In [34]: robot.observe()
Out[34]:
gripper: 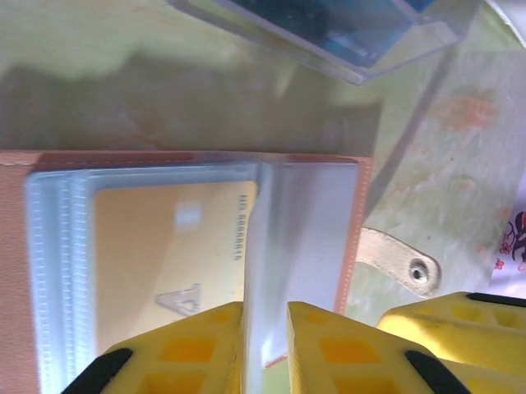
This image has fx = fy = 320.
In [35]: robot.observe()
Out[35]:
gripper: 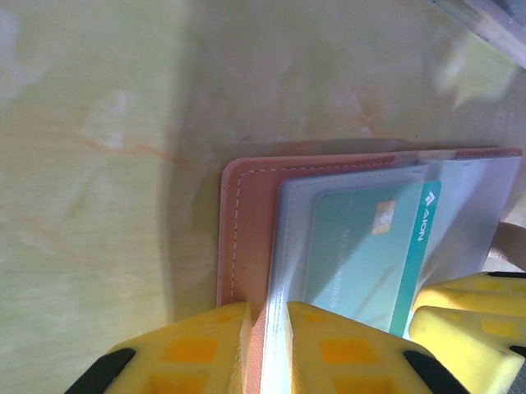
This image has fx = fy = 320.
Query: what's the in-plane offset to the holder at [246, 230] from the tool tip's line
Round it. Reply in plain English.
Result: Go 0in to the left and 1in up.
